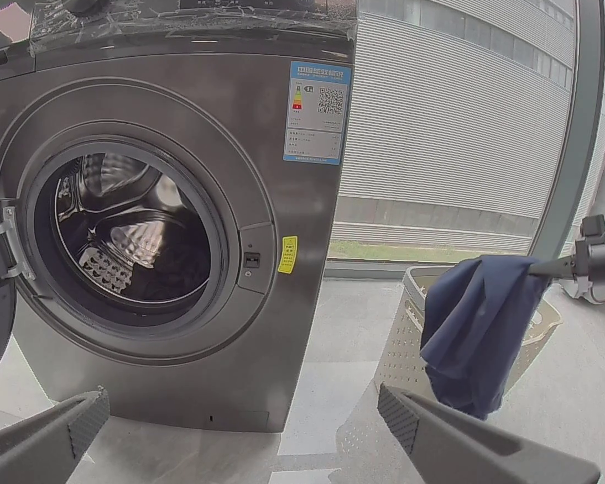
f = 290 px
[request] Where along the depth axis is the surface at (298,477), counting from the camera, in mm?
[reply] Roughly 507 mm
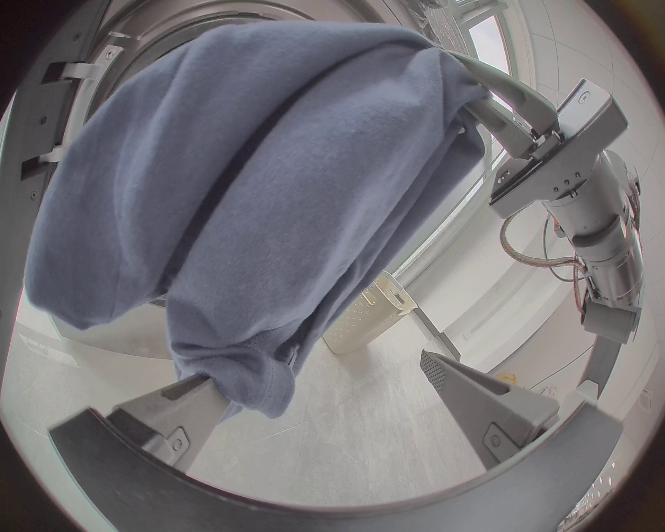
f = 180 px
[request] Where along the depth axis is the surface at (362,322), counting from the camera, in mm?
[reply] Roughly 658 mm
